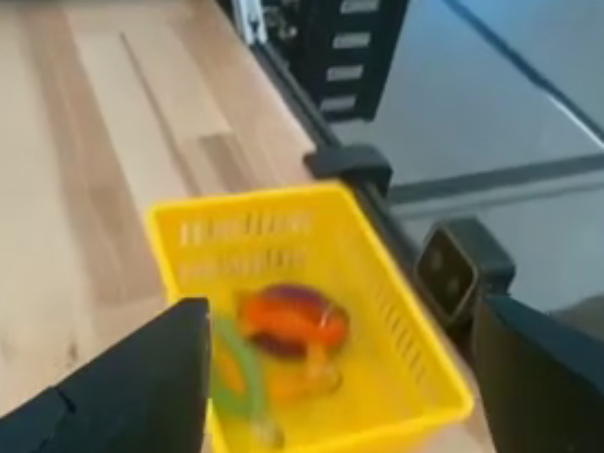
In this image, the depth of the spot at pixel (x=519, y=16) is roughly 2.829 m.
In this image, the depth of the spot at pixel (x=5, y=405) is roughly 0.333 m.
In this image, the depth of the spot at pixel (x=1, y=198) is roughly 0.433 m.
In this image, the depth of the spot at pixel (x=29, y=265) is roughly 0.397 m.
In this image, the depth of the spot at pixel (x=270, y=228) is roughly 0.396 m.
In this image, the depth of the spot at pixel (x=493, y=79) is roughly 2.405 m.
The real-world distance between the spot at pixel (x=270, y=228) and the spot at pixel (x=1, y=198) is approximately 0.173 m.
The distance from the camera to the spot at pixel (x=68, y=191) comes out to 0.446 m.
